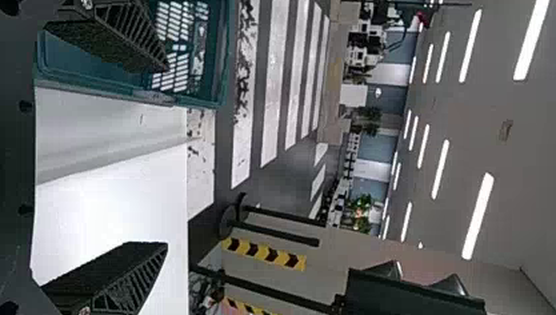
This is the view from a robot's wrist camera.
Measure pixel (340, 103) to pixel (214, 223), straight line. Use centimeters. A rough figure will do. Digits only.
692
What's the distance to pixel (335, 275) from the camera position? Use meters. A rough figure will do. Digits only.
2.52
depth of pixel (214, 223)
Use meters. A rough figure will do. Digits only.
2.53
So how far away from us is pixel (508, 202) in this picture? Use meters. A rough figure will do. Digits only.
3.08
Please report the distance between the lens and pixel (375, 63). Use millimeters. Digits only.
9249
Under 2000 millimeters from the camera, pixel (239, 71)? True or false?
False
